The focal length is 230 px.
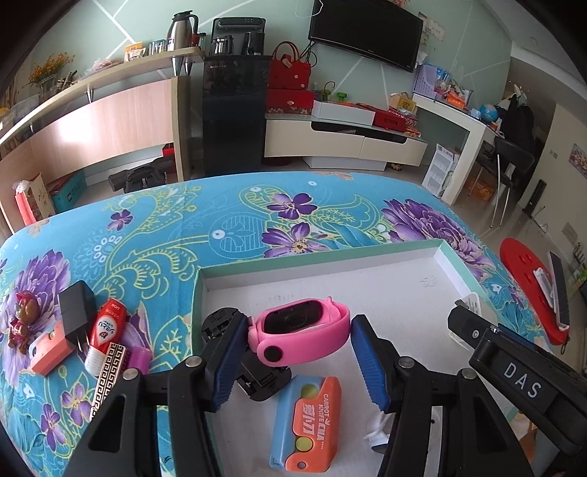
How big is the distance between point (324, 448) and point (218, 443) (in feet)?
0.235

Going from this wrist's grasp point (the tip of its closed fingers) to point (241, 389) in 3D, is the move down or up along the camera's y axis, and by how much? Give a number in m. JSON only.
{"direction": "down", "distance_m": 0.061}

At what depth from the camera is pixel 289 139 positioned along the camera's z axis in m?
1.148

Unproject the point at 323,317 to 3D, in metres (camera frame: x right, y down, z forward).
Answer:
(0.015, 0.033, 0.123)

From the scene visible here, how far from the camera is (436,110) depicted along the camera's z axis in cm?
125.9

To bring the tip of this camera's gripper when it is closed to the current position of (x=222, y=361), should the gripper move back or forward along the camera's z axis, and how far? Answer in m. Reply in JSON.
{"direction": "back", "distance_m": 0.055}

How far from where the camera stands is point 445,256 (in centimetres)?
24.9

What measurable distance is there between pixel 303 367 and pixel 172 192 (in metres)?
0.295

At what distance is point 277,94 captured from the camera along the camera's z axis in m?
1.070

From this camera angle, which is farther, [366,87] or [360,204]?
[366,87]

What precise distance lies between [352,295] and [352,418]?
11.6cm

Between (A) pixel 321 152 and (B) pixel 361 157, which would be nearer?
(A) pixel 321 152

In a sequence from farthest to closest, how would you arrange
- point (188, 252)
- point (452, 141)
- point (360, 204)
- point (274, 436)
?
point (452, 141)
point (360, 204)
point (188, 252)
point (274, 436)

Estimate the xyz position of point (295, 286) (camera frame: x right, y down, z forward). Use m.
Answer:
(-0.002, 0.026, 0.212)

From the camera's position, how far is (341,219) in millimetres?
294

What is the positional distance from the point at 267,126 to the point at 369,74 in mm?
1023

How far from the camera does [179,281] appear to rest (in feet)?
0.661

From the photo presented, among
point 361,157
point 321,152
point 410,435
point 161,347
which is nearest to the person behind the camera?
point 410,435

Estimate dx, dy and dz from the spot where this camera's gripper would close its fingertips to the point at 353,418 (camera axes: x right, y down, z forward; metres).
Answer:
(0.042, 0.083, 0.002)

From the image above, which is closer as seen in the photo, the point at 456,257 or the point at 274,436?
the point at 274,436

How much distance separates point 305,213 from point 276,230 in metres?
0.052

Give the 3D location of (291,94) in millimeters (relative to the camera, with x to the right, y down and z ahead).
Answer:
(-36, -987, 1092)

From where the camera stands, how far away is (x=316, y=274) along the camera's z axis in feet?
0.729

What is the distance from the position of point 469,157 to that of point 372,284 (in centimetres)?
166.5

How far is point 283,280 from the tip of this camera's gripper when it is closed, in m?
0.086

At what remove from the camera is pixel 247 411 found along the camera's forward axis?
0.130 metres

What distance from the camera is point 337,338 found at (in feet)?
0.340
